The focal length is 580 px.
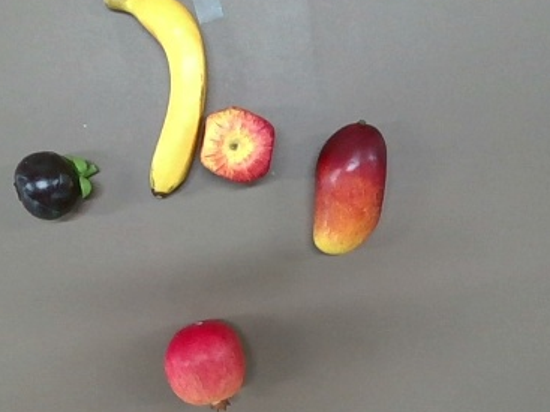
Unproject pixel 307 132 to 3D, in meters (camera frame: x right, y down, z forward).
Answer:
(0.031, -0.070, 0.562)

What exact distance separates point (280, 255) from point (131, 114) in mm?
200

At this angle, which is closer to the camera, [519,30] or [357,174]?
[357,174]

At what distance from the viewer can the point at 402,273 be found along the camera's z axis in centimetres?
58.6

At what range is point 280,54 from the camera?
550 millimetres

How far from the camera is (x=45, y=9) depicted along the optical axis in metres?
0.532

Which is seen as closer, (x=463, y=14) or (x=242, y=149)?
(x=242, y=149)

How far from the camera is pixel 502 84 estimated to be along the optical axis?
565 mm

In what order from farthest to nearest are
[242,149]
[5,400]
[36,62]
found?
[5,400] > [36,62] > [242,149]

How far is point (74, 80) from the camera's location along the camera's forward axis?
543 millimetres

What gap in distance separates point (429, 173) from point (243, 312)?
0.228 meters

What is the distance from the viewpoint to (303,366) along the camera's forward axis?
0.595 metres

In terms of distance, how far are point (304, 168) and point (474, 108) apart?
6.69 inches

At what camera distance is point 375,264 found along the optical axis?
22.97 inches

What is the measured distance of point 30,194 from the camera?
0.504m

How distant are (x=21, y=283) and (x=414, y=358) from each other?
1.334 ft

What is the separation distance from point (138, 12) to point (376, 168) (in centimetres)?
25.3

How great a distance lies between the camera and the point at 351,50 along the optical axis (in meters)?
0.553

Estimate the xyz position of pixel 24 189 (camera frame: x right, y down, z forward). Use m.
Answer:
(-0.223, -0.015, 0.504)

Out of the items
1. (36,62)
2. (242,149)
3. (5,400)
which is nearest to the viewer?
(242,149)

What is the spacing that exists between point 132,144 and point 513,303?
410 millimetres

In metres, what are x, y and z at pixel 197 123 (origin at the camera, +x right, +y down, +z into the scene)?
(-0.071, -0.074, 0.524)
